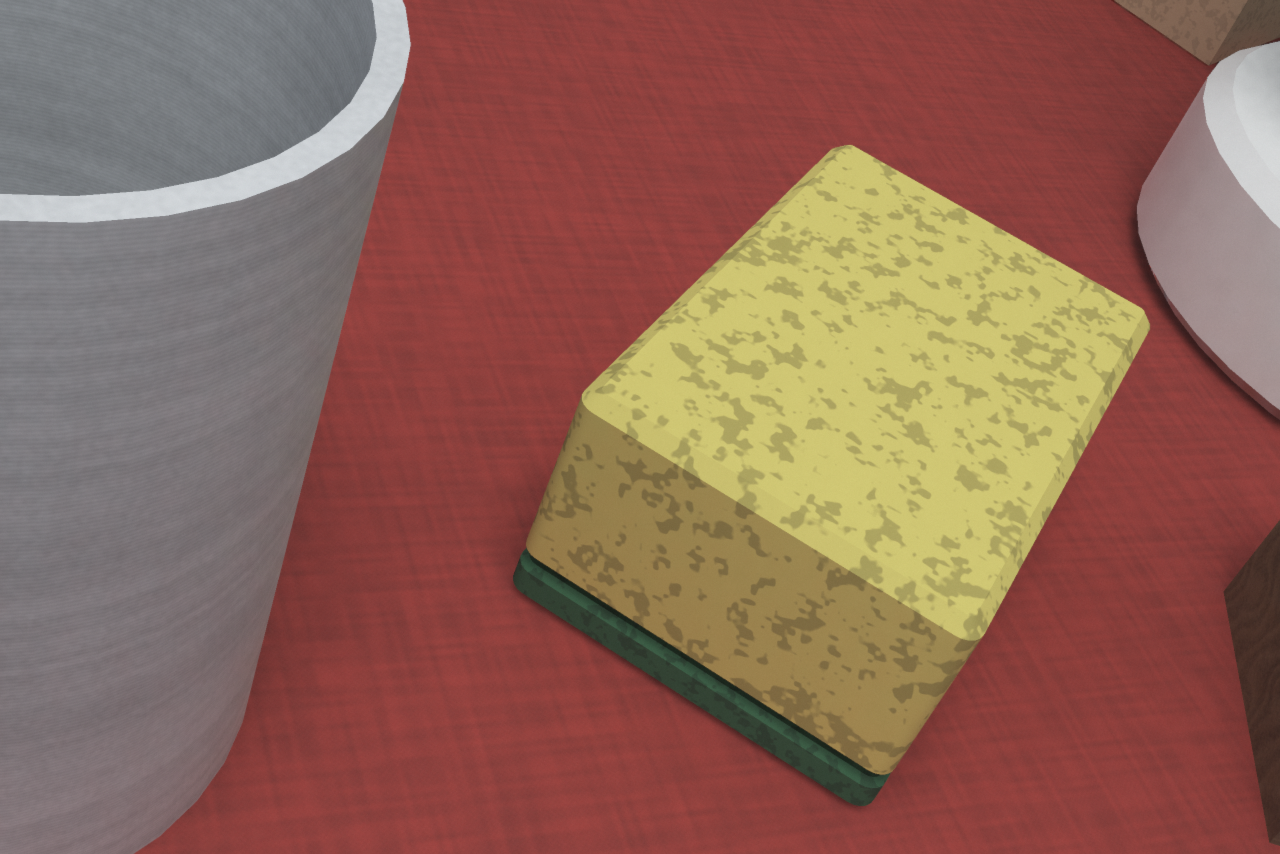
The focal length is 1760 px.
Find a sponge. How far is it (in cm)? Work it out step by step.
Position in the image: (829, 465)
Endpoints: (645, 331), (1018, 570)
Size in pixels = √((1018 - 645)² + (570 - 331)²) = 443 px
Physical size ≈ 5.5 cm
Distance from the camera = focal length · physical size / size in pixels = 1760 · 5.5 / 443 = 21.9 cm
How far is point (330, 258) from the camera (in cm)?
15.0
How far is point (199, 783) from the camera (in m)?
0.196
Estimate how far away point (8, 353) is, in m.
0.131
